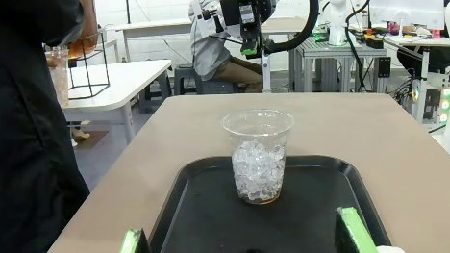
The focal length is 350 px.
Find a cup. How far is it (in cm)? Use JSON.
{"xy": [266, 145], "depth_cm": 40.5}
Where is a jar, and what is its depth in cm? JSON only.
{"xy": [85, 49], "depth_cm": 91.7}
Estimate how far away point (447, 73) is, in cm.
239.2
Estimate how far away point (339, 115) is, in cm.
73.2
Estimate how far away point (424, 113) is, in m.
2.475
